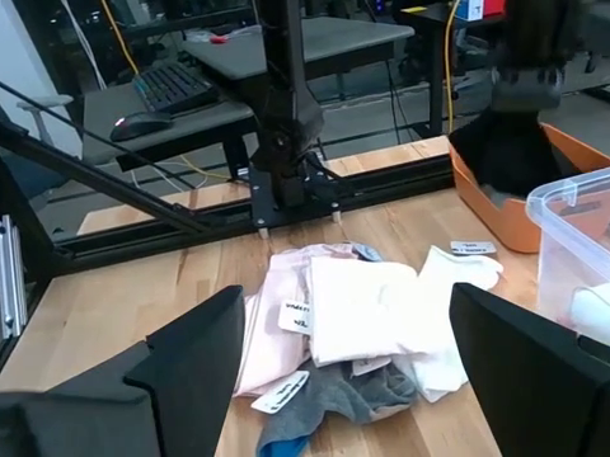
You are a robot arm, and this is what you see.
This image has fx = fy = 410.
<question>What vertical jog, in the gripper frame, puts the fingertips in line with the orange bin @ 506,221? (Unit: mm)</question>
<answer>You'd move 102 mm down.</answer>
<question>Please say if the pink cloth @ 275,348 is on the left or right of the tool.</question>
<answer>I'd say left.</answer>
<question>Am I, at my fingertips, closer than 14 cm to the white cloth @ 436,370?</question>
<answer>no</answer>
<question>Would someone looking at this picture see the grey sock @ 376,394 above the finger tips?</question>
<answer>No.</answer>
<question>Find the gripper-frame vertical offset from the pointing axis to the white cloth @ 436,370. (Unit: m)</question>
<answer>You'd move 0.187 m down.</answer>
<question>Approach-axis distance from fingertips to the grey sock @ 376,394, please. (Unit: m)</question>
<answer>0.175 m from the fingertips.</answer>
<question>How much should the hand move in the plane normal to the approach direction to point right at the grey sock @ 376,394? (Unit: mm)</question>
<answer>Move 39 mm to the right and 193 mm down.</answer>
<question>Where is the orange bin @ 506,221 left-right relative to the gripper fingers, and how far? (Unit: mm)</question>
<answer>Best guess: 205 mm to the right.</answer>
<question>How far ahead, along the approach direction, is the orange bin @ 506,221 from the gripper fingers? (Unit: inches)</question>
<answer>13.6 in ahead.</answer>
